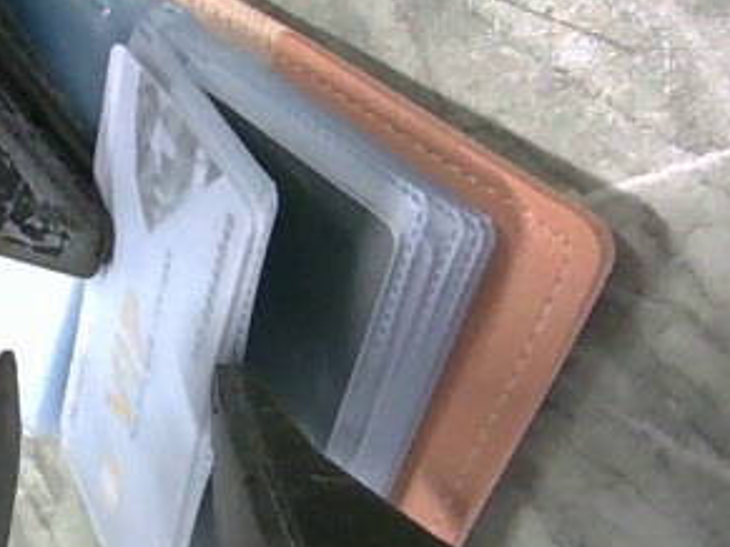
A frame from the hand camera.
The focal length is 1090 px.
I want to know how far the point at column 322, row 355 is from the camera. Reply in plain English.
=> Seen from the camera, the point at column 322, row 355 lies at a depth of 153 mm.
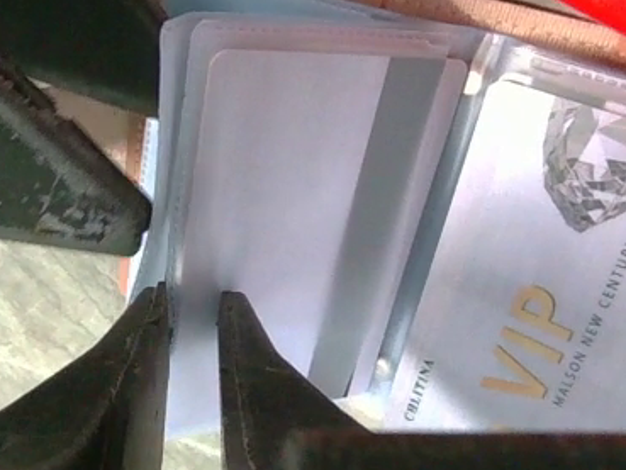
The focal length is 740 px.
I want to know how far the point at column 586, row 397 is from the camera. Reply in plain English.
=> Seen from the camera, the point at column 586, row 397 lies at a depth of 153 mm.
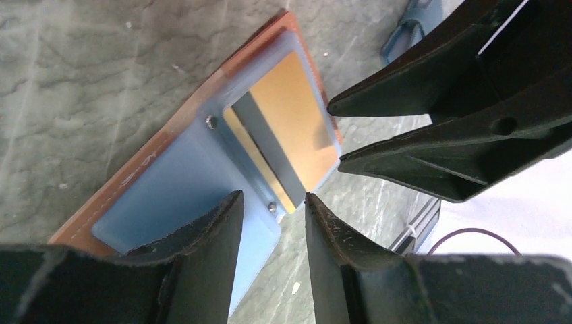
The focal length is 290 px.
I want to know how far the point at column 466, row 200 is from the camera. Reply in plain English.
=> Seen from the camera, the point at column 466, row 200 lies at a depth of 174 mm.
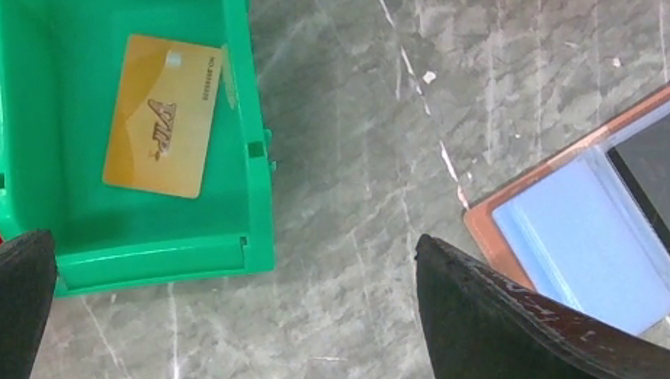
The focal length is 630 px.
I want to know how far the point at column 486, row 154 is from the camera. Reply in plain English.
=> Seen from the camera, the point at column 486, row 154 lies at a depth of 369 mm.
